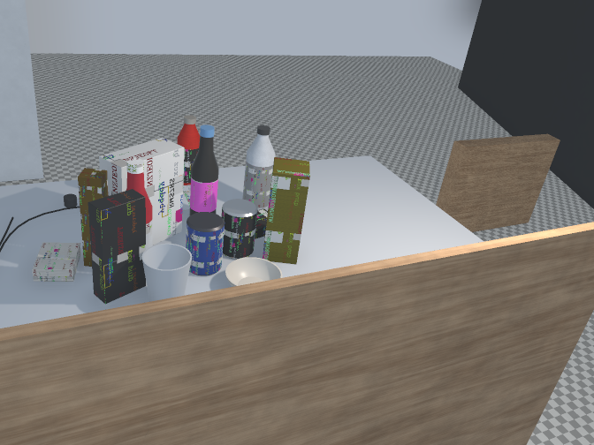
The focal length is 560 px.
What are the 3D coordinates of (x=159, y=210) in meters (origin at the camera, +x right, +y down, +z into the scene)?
(-0.285, -0.025, 1.164)

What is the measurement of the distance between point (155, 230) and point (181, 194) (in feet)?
0.31

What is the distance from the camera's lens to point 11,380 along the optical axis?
619 millimetres

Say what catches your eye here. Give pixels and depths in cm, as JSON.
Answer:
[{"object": "box", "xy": [57, 262], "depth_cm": 105.0}, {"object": "bottle", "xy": [204, 174], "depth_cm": 121.0}, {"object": "bowl", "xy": [251, 271], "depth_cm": 113.7}, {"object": "can", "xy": [205, 242], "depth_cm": 107.6}]

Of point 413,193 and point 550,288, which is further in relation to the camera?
point 413,193

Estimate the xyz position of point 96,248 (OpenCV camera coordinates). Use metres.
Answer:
(-0.344, 0.045, 0.963)

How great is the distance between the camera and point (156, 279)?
97.3 centimetres

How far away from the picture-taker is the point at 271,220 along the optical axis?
1.14 m

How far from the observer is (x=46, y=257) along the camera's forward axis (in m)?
1.06

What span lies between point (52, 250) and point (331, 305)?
0.60 metres

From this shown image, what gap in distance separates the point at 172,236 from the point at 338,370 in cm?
52.9

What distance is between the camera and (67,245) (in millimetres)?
1101

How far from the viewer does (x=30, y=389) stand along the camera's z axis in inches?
25.05

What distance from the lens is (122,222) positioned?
3.140 ft

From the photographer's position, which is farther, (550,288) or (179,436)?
(550,288)

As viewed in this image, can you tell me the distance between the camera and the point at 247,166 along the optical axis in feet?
4.34

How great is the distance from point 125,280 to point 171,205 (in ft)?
0.74
